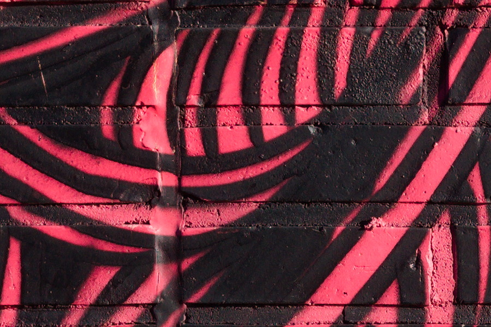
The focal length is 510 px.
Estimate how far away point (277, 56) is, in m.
0.434
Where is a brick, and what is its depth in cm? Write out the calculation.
Position in the image: (305, 266)
Edges: (181, 266), (430, 266)
Size in the image = 430 - 181 = 249 px
True size: about 21.5 cm
Distance = focal length * true size / size in the image = 510 * 21.5 / 249 = 44.0 cm
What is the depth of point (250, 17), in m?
0.435
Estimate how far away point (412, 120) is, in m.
0.437
